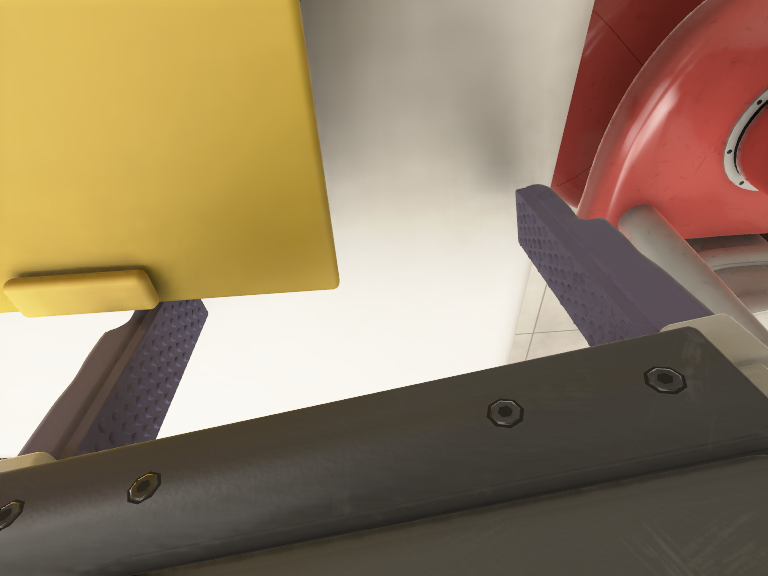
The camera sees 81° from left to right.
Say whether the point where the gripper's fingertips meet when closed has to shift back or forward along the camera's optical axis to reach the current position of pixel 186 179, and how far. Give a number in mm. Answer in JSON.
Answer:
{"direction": "back", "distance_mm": 50}

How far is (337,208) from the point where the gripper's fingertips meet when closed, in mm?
22

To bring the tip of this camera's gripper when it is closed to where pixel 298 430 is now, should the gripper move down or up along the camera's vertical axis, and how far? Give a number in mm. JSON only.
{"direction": "down", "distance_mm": 32}

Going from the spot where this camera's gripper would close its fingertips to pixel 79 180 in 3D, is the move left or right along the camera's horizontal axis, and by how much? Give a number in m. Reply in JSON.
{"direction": "left", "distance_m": 0.058}

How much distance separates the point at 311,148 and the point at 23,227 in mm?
73

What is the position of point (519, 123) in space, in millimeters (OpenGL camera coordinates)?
(44, 53, -146)

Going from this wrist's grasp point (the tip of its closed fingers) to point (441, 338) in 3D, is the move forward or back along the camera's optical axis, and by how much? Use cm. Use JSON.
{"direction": "forward", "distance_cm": 6.4}

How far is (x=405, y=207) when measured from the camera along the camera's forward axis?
6.48 inches

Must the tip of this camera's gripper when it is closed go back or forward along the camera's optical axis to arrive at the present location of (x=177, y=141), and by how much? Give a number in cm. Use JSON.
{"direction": "back", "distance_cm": 5.6}

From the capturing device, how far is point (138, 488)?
0.062m

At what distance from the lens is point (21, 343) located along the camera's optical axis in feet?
0.659

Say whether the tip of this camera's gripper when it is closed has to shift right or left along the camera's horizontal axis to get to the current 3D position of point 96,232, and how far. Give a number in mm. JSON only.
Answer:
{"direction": "left", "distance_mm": 60}

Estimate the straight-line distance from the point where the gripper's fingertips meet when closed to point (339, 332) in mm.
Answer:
66

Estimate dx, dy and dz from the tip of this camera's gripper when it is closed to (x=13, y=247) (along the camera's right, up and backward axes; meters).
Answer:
(-0.082, -0.001, 0.040)

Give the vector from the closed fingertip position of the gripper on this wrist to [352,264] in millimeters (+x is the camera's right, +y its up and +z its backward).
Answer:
(-2, -2, -30)

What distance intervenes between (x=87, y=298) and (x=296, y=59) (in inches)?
3.22

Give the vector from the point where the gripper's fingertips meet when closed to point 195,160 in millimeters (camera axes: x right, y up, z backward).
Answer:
(-31, 17, 53)

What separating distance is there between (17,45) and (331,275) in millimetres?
79

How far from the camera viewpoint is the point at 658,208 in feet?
1.992

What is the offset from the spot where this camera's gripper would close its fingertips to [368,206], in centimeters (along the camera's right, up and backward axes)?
(0.5, 1.8, -1.2)
